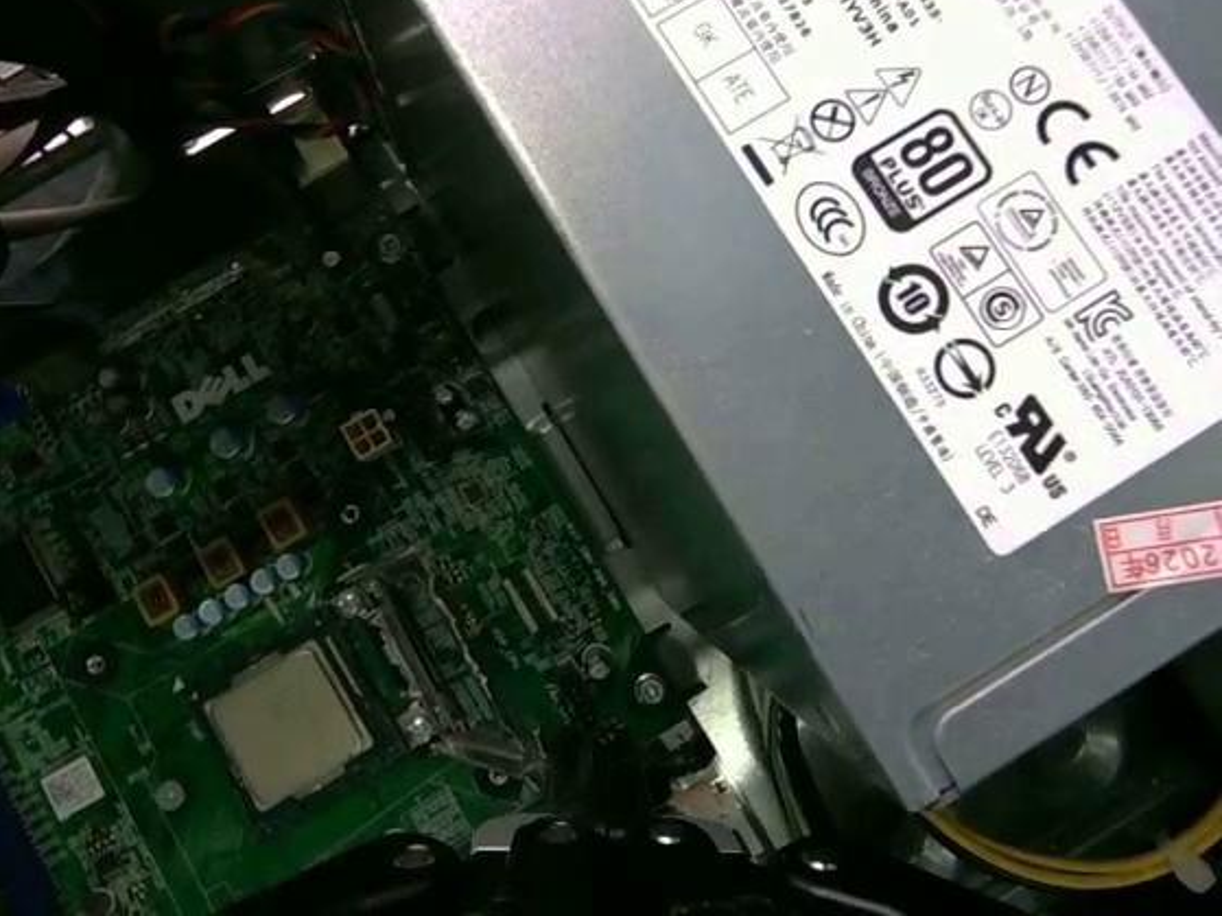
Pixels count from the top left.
In reality, the cpu at pixel (287, 722) is 3.2 centimetres wide.
distance from the green motherboard at pixel (110, 525) to the grey power supply at pixel (873, 304) is roughly 20.1 centimetres
From the lens, the green motherboard at pixel (110, 525) is about 22.2 centimetres away.
Depth-wise, of the cpu at pixel (287, 722) and the grey power supply at pixel (873, 304), the nearer is the grey power supply.
